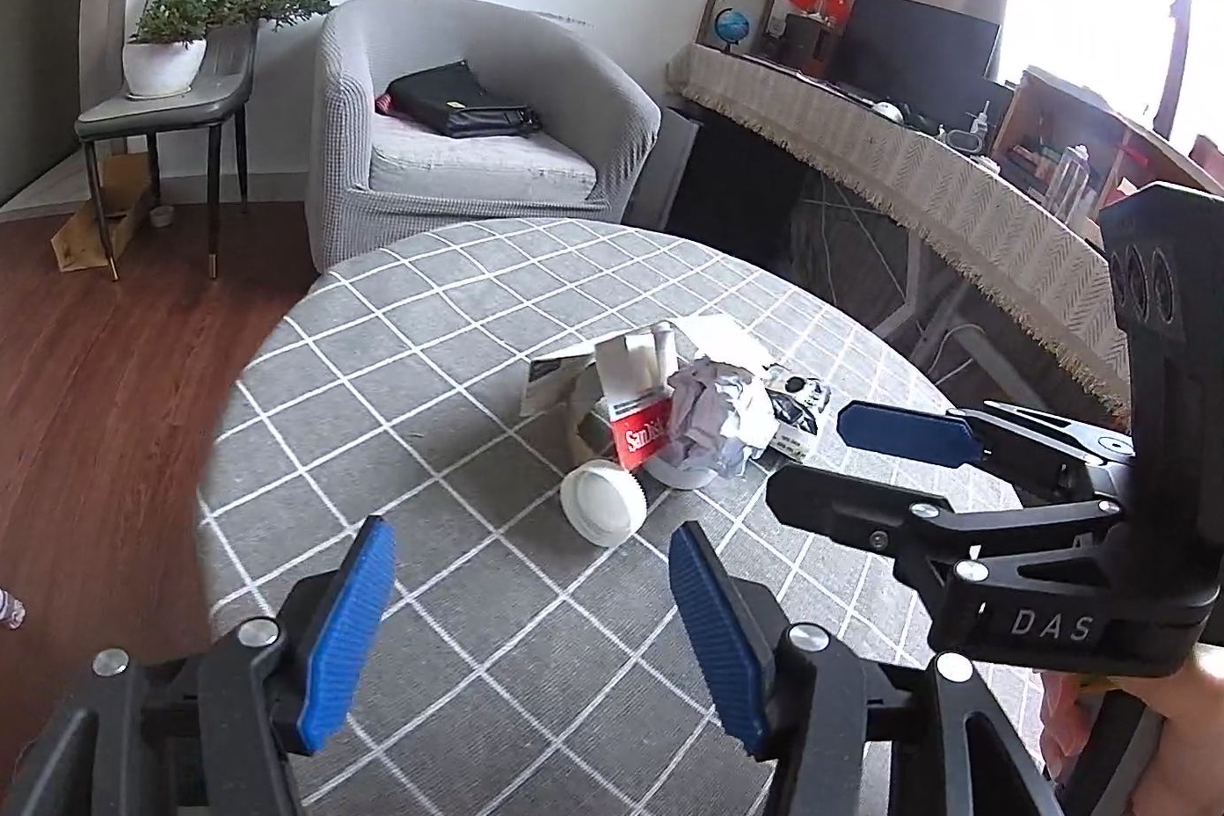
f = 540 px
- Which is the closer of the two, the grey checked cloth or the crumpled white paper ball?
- The grey checked cloth.
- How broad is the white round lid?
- 31mm.
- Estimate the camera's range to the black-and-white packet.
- 241mm.
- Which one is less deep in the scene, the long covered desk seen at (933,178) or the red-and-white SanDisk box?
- The red-and-white SanDisk box.
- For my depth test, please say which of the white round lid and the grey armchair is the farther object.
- The grey armchair.
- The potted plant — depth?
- 828mm.
